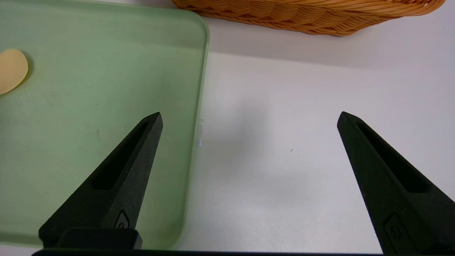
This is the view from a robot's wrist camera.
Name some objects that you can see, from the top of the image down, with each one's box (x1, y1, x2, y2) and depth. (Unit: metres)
1. green plastic tray: [0, 0, 209, 249], 0.264 m
2. beige oval object: [0, 49, 28, 95], 0.252 m

